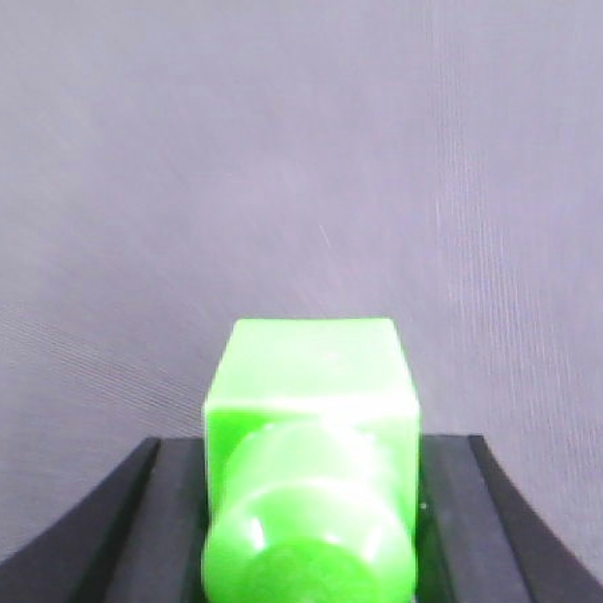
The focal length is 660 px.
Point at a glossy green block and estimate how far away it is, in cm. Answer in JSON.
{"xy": [312, 405], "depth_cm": 9.7}
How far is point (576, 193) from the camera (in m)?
0.329
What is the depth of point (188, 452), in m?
0.107
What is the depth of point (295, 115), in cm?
35.0
